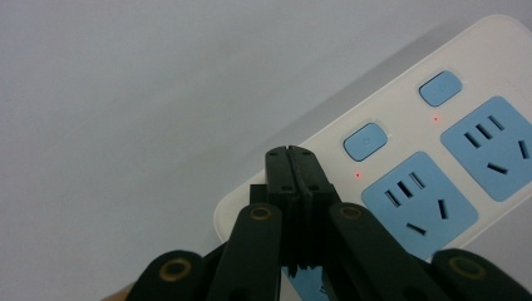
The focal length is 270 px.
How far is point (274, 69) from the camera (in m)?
0.163
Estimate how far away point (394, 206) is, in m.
0.110
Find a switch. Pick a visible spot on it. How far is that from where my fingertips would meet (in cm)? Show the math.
Where the fingertips would meet: pixel (289, 168), depth ≈ 11.4 cm
Switch: pixel (365, 141), depth ≈ 11.8 cm
Ahead = object depth − fingertip depth = 11.8 − 11.4 = 0.4 cm
Right of the fingertips ≈ 3.3 cm
Down from the fingertips ≈ -1.2 cm
Total distance = √(ahead² + right² + down²) = √(0.4² + 3.3² + (-1.2)²) = 3.5 cm
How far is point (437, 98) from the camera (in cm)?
11.9
